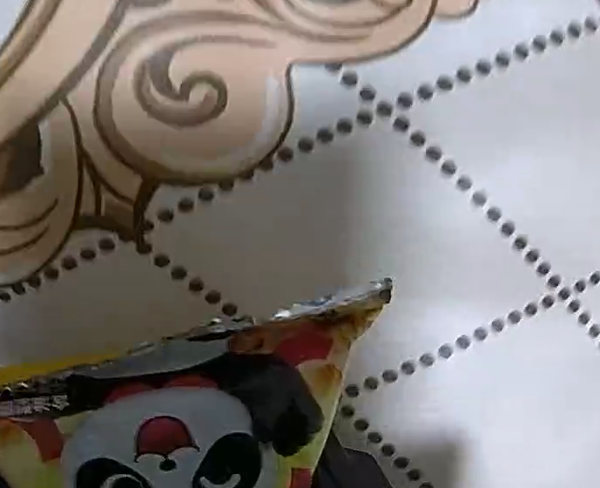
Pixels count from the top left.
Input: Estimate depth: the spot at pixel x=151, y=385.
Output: 7.1 centimetres.
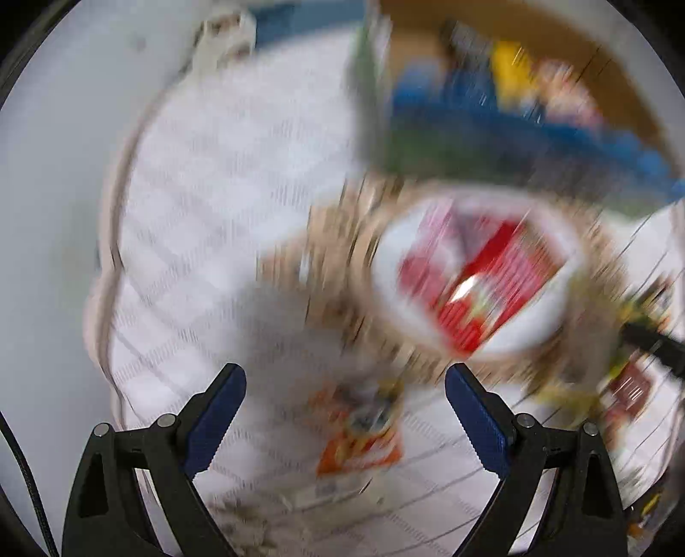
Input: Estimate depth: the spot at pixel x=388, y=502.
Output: 19.3 centimetres.
